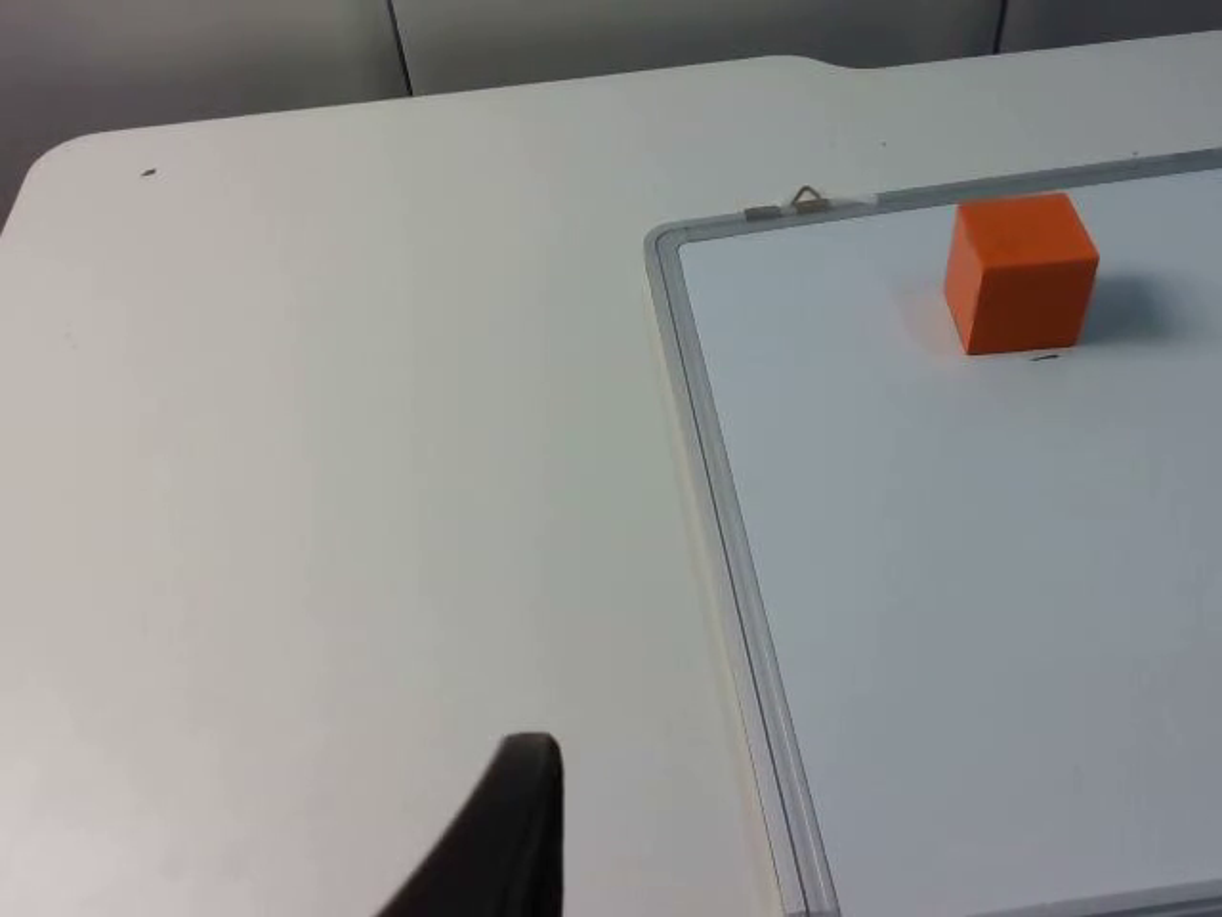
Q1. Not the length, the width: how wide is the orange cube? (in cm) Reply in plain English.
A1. About 6.7 cm across.

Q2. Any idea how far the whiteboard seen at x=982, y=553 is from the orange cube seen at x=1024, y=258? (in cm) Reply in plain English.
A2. 12.9 cm or so.

